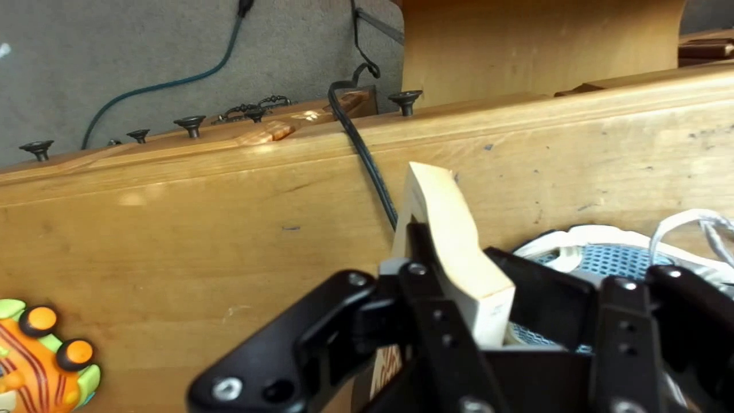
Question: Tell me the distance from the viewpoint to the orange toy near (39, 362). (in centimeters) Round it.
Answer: Approx. 36 centimeters

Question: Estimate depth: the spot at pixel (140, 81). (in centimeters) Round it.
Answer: Approx. 111 centimeters

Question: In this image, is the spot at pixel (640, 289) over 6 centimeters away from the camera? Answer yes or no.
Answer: Yes

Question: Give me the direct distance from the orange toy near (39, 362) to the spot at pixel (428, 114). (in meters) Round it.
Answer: Approx. 0.39 meters

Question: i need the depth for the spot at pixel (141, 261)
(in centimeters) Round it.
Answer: Approx. 36 centimeters

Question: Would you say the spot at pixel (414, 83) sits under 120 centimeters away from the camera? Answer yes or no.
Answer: Yes

